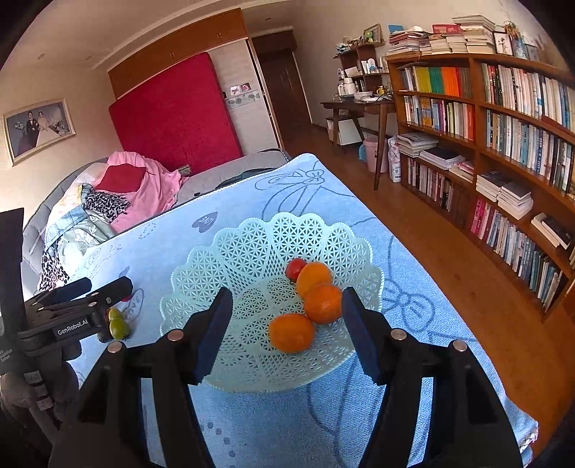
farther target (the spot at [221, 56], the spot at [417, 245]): The spot at [221, 56]
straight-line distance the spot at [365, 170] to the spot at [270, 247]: 2166 mm
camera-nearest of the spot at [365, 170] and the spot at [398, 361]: The spot at [398, 361]
